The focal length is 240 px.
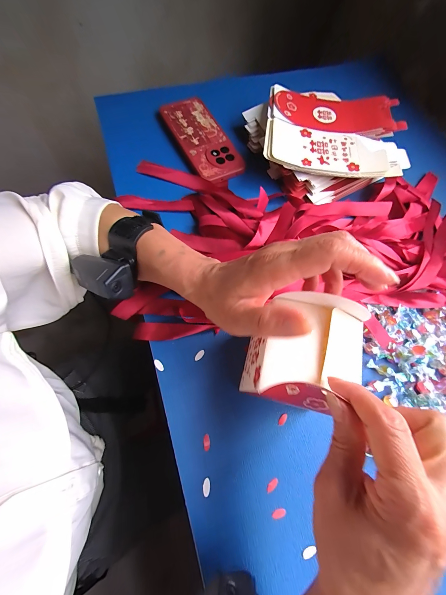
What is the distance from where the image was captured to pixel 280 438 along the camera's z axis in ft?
0.798

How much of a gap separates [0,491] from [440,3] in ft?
2.962

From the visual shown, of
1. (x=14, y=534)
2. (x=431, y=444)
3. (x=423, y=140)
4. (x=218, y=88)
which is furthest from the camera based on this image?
(x=423, y=140)

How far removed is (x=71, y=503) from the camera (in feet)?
0.687

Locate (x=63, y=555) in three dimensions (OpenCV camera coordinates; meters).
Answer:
(-0.126, 0.205, 0.187)

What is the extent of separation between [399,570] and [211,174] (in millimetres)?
396

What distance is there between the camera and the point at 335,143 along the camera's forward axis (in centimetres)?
34.3

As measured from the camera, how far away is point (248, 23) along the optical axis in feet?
2.424

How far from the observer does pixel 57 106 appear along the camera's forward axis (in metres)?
0.578

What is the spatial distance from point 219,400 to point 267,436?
0.060 metres

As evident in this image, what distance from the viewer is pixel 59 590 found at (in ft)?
0.579

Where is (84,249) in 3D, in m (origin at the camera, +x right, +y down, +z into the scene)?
(-0.149, -0.051, 0.252)

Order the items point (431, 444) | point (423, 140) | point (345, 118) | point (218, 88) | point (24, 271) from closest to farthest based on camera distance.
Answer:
point (431, 444) → point (24, 271) → point (345, 118) → point (218, 88) → point (423, 140)

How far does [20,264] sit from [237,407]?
253mm

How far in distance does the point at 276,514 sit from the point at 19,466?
0.224 metres

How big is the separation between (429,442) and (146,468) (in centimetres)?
58.2

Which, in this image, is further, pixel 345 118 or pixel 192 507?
pixel 345 118

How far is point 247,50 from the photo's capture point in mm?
845

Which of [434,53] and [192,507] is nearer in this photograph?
[192,507]

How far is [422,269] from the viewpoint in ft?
0.985

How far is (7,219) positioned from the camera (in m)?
0.219

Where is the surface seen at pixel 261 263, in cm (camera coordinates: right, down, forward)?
(2.5, -2.2, 15.4)

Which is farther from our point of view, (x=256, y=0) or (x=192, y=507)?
(x=256, y=0)
